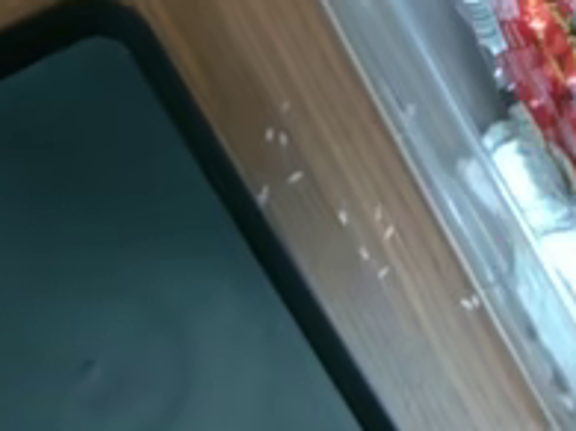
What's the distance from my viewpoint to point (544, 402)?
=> 46.9 cm
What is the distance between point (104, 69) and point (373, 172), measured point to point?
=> 12.9 cm
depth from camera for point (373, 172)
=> 46.2 cm
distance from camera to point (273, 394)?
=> 45.1 cm
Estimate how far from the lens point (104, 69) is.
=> 44.7 cm
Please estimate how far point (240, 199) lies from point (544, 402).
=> 17.9 cm
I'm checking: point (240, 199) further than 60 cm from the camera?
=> No
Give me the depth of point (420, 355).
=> 46.2 cm
